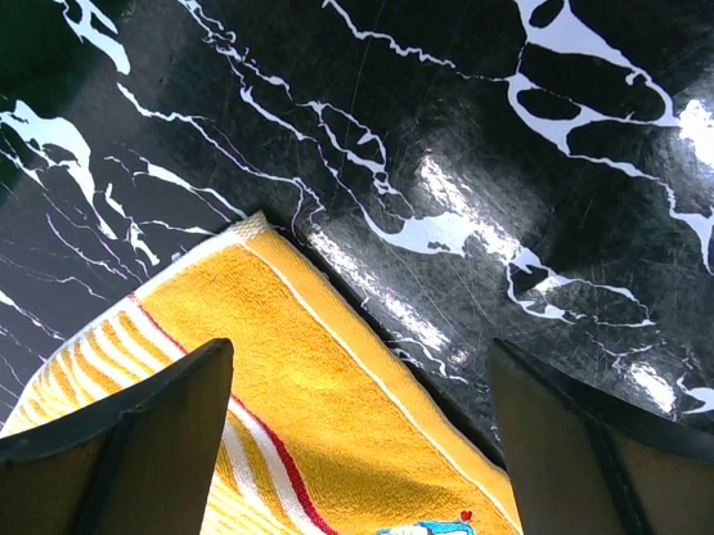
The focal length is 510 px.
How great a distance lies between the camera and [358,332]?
181 millimetres

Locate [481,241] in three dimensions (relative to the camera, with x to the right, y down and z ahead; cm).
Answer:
(3.6, -0.8, 14.7)

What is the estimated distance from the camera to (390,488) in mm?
225

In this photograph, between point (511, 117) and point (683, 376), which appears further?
point (683, 376)

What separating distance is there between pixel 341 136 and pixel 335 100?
10 millimetres

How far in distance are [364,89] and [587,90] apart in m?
0.05

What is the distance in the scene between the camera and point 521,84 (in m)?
0.12

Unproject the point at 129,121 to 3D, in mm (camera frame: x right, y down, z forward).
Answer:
(-74, -47, 165)

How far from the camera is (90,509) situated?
7.2cm

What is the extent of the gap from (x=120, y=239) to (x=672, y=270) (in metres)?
0.19

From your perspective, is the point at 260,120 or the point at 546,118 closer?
the point at 546,118

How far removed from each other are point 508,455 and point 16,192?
0.21m

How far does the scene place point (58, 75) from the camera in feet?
0.54

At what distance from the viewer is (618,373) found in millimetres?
158

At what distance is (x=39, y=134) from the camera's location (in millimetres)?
183

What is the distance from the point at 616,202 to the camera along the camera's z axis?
0.13 meters

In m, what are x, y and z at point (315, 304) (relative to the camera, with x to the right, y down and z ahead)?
(-0.015, 0.013, 0.179)

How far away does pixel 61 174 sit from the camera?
192mm

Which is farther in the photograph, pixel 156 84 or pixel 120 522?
pixel 156 84

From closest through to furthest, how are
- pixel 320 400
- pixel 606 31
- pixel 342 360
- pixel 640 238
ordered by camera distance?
1. pixel 606 31
2. pixel 640 238
3. pixel 342 360
4. pixel 320 400

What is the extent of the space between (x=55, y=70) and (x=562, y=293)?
0.568ft

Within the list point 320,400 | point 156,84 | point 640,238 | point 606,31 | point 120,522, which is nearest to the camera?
point 120,522
